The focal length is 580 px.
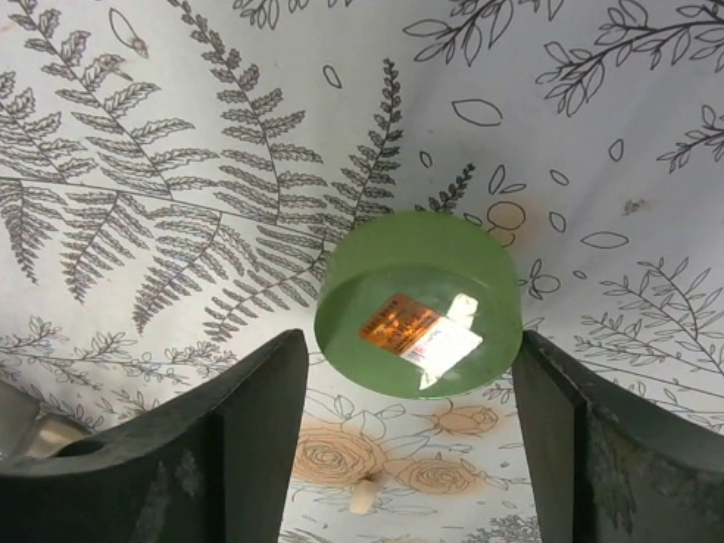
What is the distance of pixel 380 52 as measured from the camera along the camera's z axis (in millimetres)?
109

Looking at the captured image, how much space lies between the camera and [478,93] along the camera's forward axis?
0.366ft

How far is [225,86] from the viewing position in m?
0.118

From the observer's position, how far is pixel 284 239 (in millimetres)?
144

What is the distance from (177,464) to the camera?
0.075 metres

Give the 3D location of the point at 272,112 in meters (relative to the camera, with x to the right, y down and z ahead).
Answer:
(-0.018, -0.033, 0.121)

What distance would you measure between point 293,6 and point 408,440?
14.5 centimetres

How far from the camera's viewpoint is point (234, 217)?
0.463ft

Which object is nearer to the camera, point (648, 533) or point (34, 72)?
point (648, 533)

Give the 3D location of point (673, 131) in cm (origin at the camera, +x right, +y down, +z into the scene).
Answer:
(6.3, -2.8, 11.1)

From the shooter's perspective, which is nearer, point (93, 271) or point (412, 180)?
point (412, 180)

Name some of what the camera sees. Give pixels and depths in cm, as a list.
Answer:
- green cap [414, 303]: 12.4 cm

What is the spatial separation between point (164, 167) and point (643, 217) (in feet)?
0.358

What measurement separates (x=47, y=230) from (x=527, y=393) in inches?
4.94

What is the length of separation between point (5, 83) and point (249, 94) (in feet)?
0.168

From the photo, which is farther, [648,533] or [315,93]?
[315,93]

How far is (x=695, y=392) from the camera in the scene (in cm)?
16.4

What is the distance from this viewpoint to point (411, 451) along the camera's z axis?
20.4 cm
